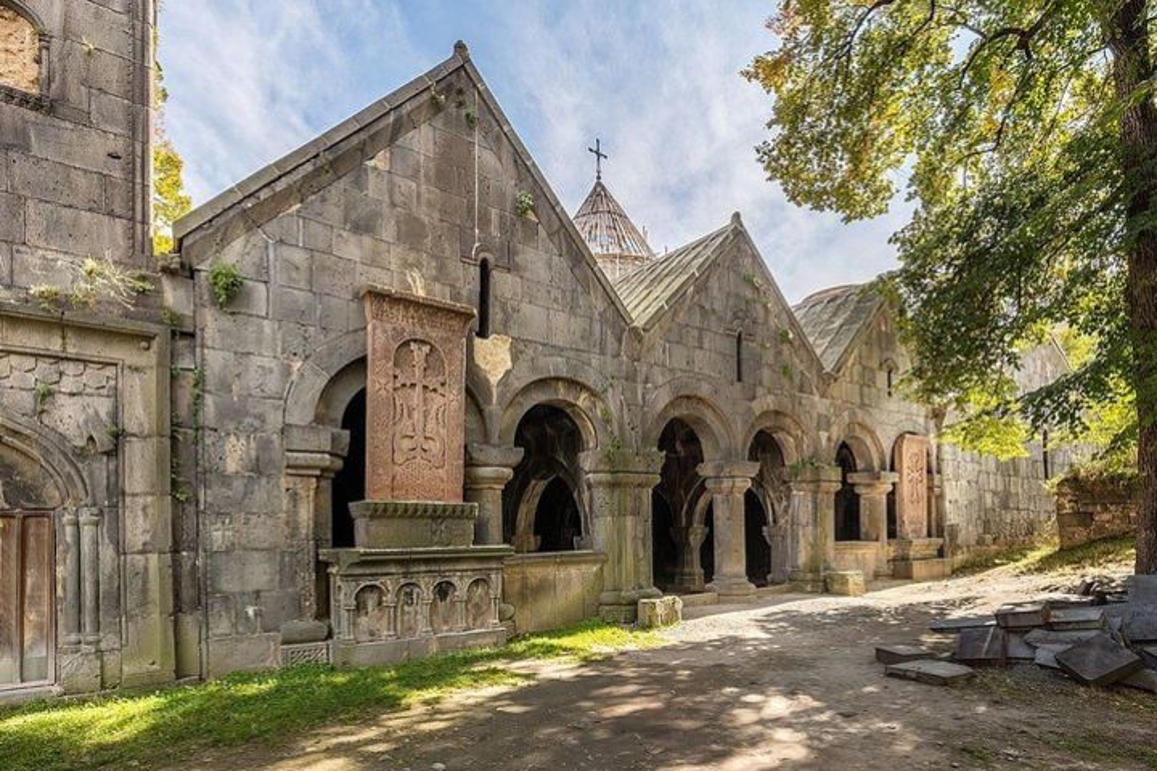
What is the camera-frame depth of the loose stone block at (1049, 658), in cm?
639.3
